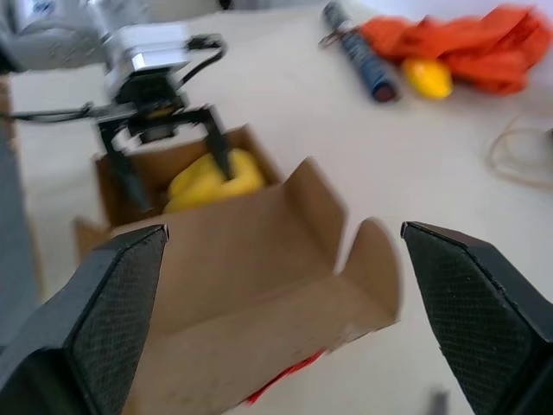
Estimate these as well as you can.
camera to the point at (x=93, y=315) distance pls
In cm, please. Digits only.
5.9
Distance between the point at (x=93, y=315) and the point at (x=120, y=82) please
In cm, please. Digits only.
22.3
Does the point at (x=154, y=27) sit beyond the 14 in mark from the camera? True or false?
false
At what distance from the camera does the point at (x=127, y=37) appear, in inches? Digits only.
8.9
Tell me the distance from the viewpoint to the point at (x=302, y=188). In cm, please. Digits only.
25.9
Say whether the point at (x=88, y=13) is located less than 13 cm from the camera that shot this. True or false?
false
